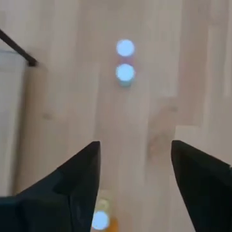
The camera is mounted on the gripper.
**How far do I shift left or right to line up with the orange bottle near (102, 221)? A rough figure will do.**
30 mm to the left.

**How far forward along the gripper's axis does the orange bottle near (102, 221) sit relative to the gripper's fingertips? A rough figure will do.**
Roughly 132 mm.

